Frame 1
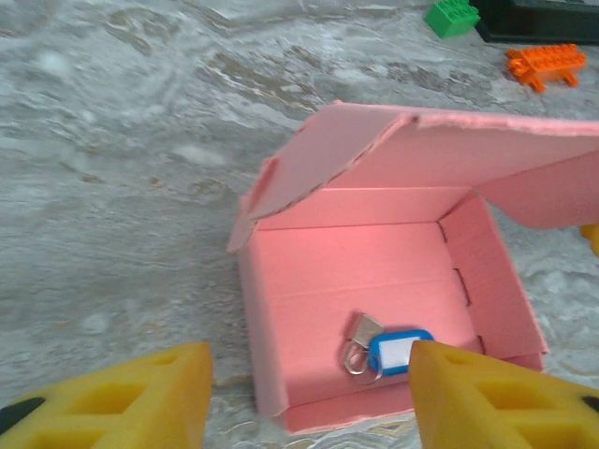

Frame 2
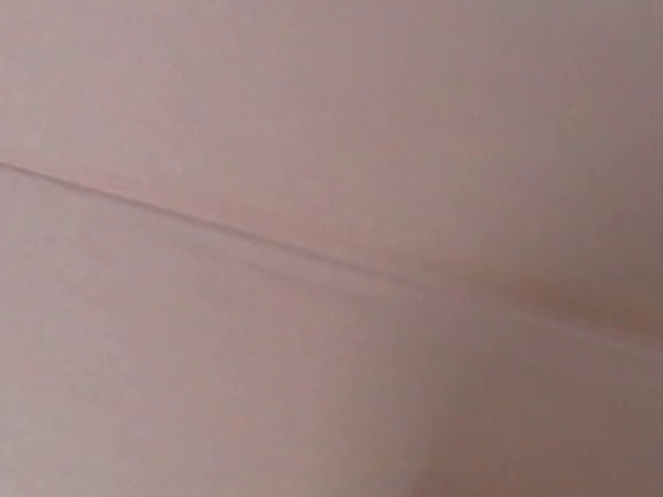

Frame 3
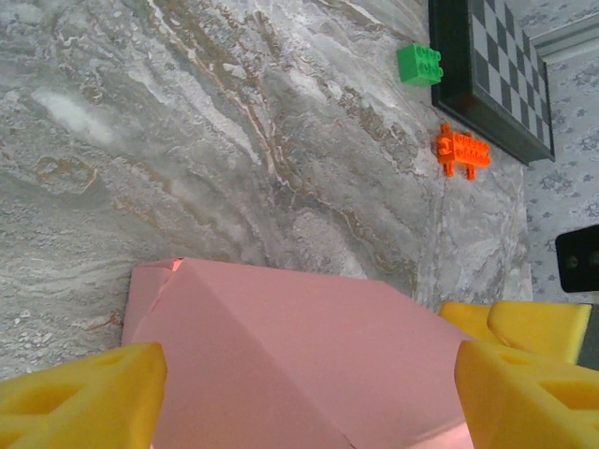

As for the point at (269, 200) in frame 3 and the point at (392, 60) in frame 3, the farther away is the point at (392, 60) in frame 3.
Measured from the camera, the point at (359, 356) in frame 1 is 20 cm away.
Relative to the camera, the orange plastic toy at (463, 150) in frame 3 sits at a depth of 40 cm.
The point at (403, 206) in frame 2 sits 9 cm from the camera.
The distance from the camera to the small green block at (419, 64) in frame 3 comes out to 35 cm.
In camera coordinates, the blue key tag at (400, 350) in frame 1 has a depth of 20 cm.
